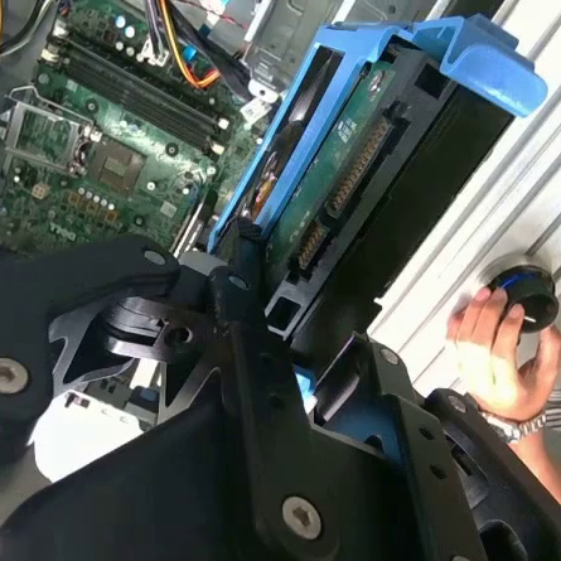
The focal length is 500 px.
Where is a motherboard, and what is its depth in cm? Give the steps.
Location: (122, 148)
Edge pixels: (15, 104), (215, 209)
Size in pixels = √((215 - 15)² + (209 - 104)²) = 226 px
Real size ≈ 18.4 cm
Distance = focal length × real size / size in pixels = 500 × 18.4 / 226 = 40.7 cm
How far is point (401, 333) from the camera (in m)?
0.542
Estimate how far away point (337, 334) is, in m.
0.136
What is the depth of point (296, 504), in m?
0.065
